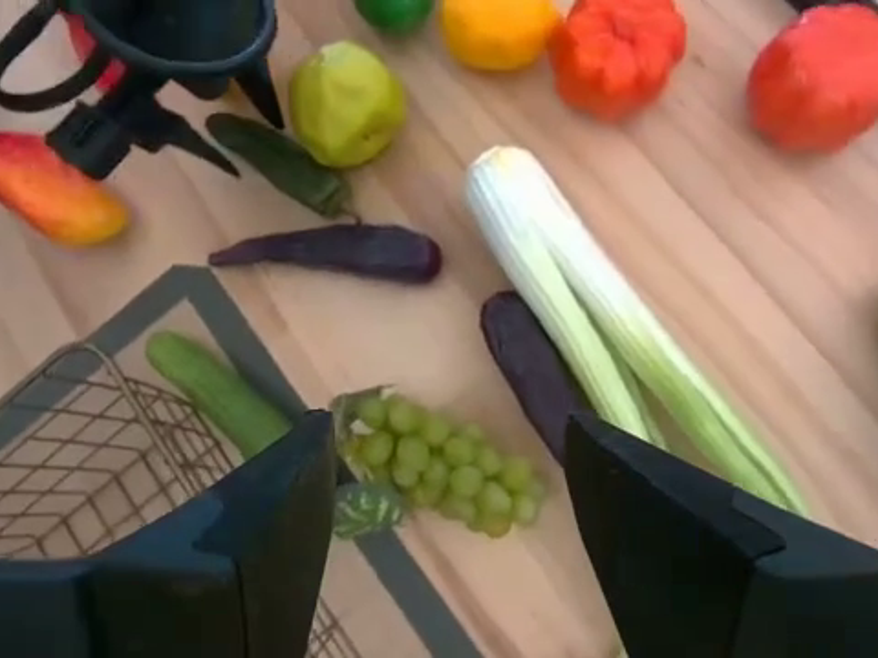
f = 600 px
Operator: left or right of the jaws: the cucumber @ <233, 408>
Format: JSON
Robot: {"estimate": "left"}
Operator: Say how the jaws should travel, in their own frame, to arrive at the small round orange toy tomato @ <619, 37>. Give it in cm. Format: JSON Use signs: + is right and up and forward.
Robot: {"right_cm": 11.4, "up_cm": 9.7, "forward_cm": 28.6}
Operator: How far is the leek @ <525, 216> from the end of the gripper fingers? Give it in cm. Format: JSON
Robot: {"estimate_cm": 25.9}
Operator: How far in front of the end effector tip, along its axis, is the cucumber @ <233, 408>? Give it in cm. Format: JSON
Robot: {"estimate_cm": 24.3}
